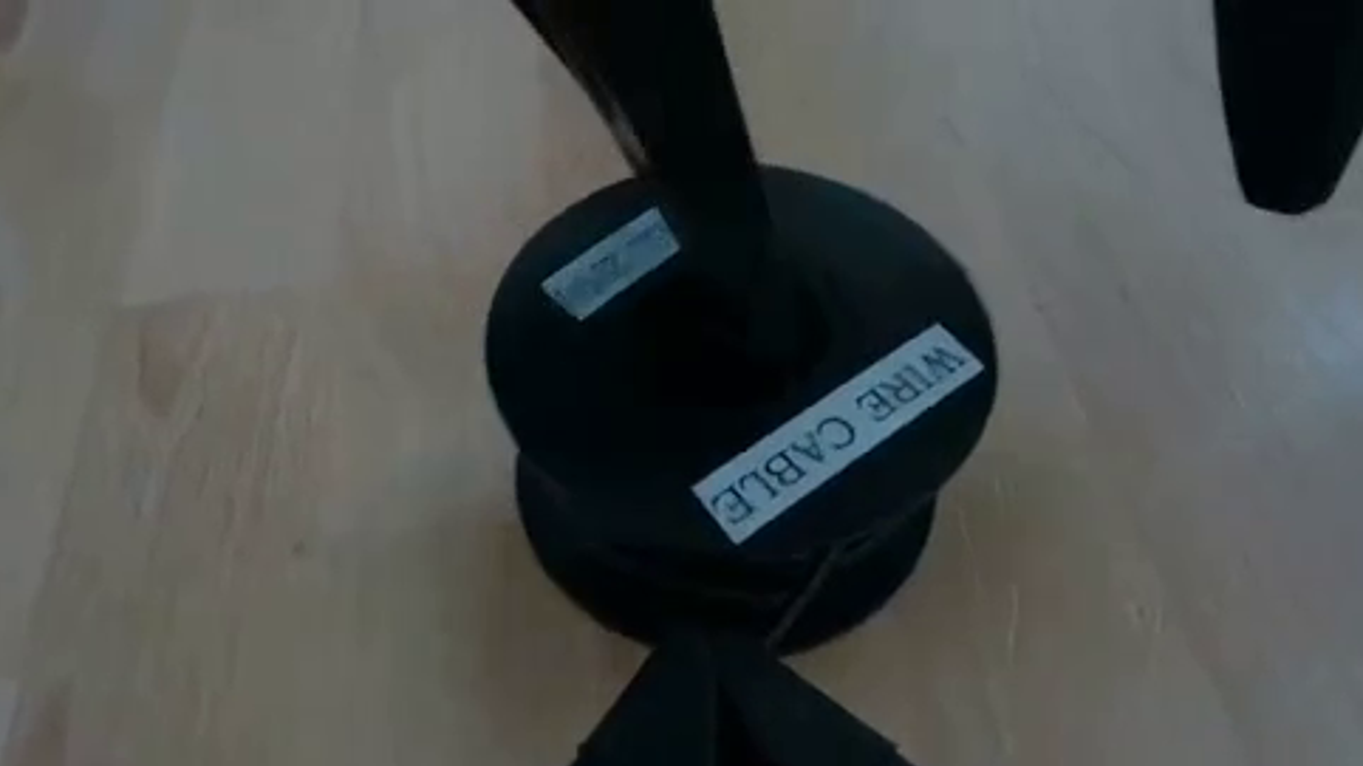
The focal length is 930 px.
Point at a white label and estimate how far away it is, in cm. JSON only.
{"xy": [784, 467], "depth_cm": 11.1}
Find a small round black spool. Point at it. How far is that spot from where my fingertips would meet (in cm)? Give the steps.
Where the fingertips would meet: at (710, 671), depth ≈ 10.9 cm
Small round black spool: at (640, 399), depth ≈ 11.6 cm
Forward = object depth - fingertip depth = 11.6 - 10.9 = 0.7 cm
Right of the fingertips ≈ -0.8 cm
Down from the fingertips ≈ -3.3 cm
Distance = sqrt(forward^2 + right^2 + down^2) = sqrt(0.7^2 + (-0.8)^2 + (-3.3)^2) = 3.5 cm
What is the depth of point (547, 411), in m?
0.12
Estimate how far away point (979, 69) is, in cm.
20.4
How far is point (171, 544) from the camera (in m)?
0.15
